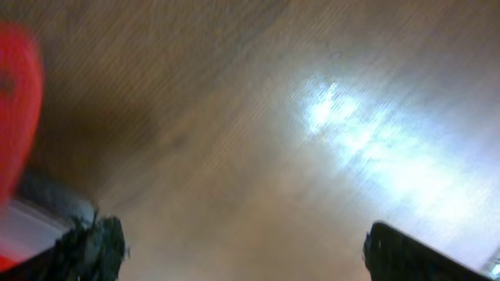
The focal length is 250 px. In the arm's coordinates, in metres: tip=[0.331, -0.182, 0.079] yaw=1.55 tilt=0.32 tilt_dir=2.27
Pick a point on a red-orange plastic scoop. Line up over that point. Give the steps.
Red-orange plastic scoop: pixel (21, 77)
Spot straight below the gripper: (218, 163)
Error right in the image ≈ -0.106 m
Error up in the image ≈ 0.058 m
Image right, in the arm's axes = (cos(yaw), sin(yaw)) = (cos(1.55), sin(1.55)) = (0.021, 1.000)
Image up, in the arm's axes = (-sin(yaw), cos(yaw)) = (-1.000, 0.021)
Move = error right * image right + error up * image up = -0.106 * (0.021, 1.000) + 0.058 * (-1.000, 0.021) = (-0.060, -0.105) m
New position = tip + move = (0.331, -0.182) + (-0.060, -0.105) = (0.271, -0.287) m
Length of the move = sqrt((-0.060)^2 + (-0.105)^2) = 0.121 m
Lined up to begin with (within 0.02 m)? 0.121 >= 0.02, so no
